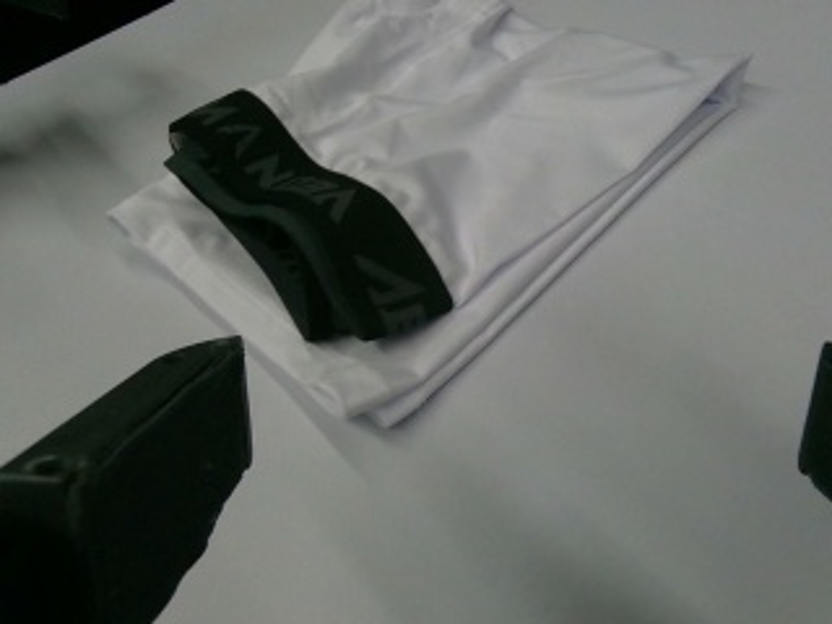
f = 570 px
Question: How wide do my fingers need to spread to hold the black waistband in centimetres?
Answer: Around 4.7 cm

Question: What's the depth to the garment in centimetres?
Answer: Around 26.6 cm

